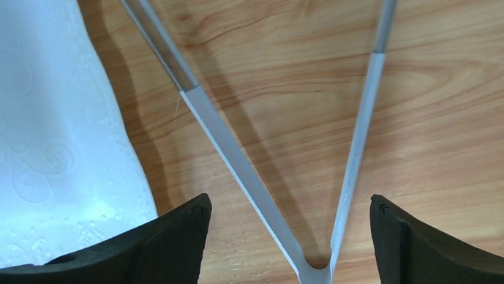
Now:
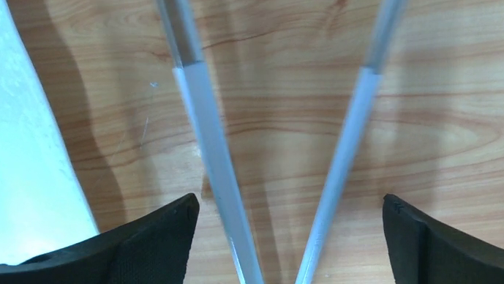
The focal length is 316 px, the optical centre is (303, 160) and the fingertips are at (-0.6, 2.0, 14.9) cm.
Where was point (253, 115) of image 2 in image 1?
[258, 83]
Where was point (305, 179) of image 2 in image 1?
[300, 132]
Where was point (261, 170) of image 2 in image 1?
[268, 128]
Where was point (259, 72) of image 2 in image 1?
[258, 50]
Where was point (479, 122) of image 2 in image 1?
[433, 67]
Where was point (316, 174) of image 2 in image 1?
[308, 127]
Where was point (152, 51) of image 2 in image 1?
[180, 44]
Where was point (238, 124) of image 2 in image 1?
[247, 92]
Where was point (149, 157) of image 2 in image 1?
[182, 128]
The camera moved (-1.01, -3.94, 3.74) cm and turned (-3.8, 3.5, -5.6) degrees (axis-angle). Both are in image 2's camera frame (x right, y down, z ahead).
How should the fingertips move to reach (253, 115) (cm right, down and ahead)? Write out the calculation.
Same point in image 1: (258, 83)
Lens distortion: small
With the camera's turn undone = (258, 83) rotated by (3.8, -3.5, 5.6) degrees = (246, 54)
Disparity in y = 54 - 115 = -61 px
Pixels from centre = 54 - 160 = -106 px
Depth = (focal length * move down - pixels from centre * move ahead) / disparity = (316 * (-3.94) - (-106) * 3.74) / (-61) = (-1245.04 - (-396.44)) / (-61) = -848.6 / (-61) = 13.9 cm
Right of the camera = (x - centre x) * depth / focal length = (253 - 303) * 13.9 / 316 = -2.2 cm
Down from the camera = (y - centre y) * depth / focal length = (115 - 160) * 13.9 / 316 = -2.0 cm
Offset = (right, down, depth) - fingertips = (-2.2, -2.0, 13.9) - (-0.6, 2.0, 14.9) = (-1.6, -4.0, -1.0) cm
Between the fingers? no
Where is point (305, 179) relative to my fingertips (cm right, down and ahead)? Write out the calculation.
Same point in image 1: (300, 132)
Lens distortion: small
With the camera's turn undone = (300, 132) rotated by (3.8, -3.5, 5.6) degrees = (284, 110)
Disparity in y = 110 - 179 = -69 px
Pixels from centre = 110 - 160 = -50 px
Depth = (focal length * move down - pixels from centre * move ahead) / disparity = (316 * (-3.94) - (-50) * 3.74) / (-69) = (-1245.04 - (-187)) / (-69) = -1058.04 / (-69) = 15.3 cm
Right of the camera = (x - centre x) * depth / focal length = (305 - 303) * 15.3 / 316 = 0.1 cm
Down from the camera = (y - centre y) * depth / focal length = (179 - 160) * 15.3 / 316 = 0.9 cm
Offset = (right, down, depth) - fingertips = (0.1, 0.9, 15.3) - (-0.6, 2.0, 14.9) = (0.7, -1.1, 0.4) cm
Between the fingers? maybe
